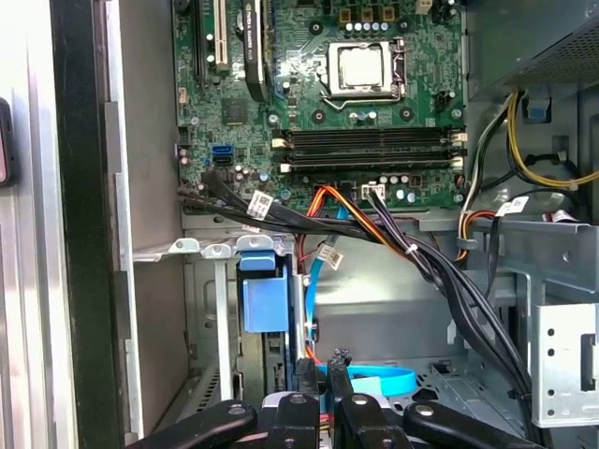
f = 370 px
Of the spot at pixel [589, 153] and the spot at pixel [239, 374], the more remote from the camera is the spot at pixel [589, 153].
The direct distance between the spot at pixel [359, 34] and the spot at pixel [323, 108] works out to 0.071 meters.
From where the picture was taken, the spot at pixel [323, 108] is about 0.316 meters away.
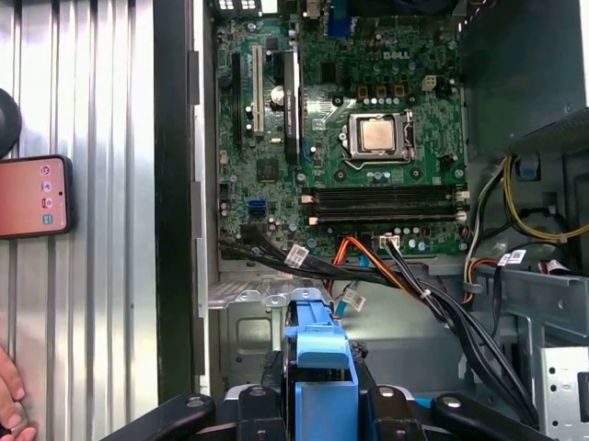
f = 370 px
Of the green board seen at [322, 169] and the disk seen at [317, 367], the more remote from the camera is the green board.
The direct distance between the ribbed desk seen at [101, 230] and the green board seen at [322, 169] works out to 0.235 meters.
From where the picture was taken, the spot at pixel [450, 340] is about 0.373 meters away.
